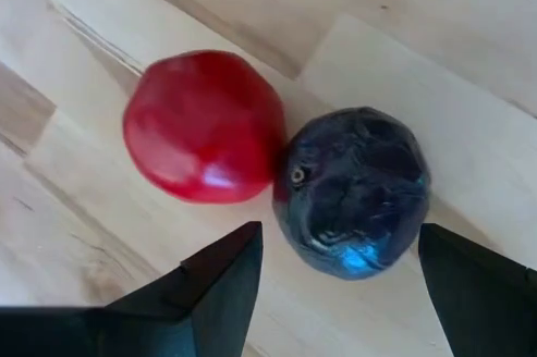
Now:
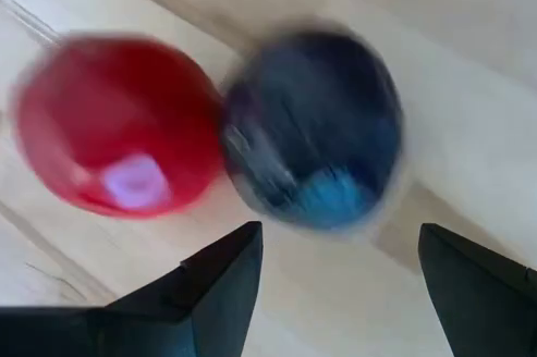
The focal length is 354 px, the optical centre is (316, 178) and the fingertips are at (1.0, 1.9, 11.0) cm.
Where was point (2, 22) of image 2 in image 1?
[57, 28]
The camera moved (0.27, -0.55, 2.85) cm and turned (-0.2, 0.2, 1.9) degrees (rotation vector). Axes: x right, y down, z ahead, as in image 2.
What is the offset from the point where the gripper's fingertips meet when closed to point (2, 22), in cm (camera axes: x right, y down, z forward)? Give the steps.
Match in image 1: (57, 28)
Lens distortion: small
Corrected for the turn = (57, 28) rotated by (0.2, -0.2, -1.9) degrees = (50, 35)
Parallax in x = 50 - 2 = 48 px
Pixels from centre = 50 - 316 = -266 px
Depth = (focal length · move right - pixels from centre · move ahead) / parallax = (354 · 0.27 - (-266) · 2.85) / 48 = (95.58 - (-758.1)) / 48 = 853.68 / 48 = 17.8 cm
Right of the camera ≈ -16.0 cm
Down from the camera ≈ -8.0 cm
From the fingertips = (right, down, depth) - fingertips = (-16.0, -8.0, 17.8) - (1.0, 1.9, 11.0) = (-17.0, -9.9, 6.8) cm
Between the fingers? no
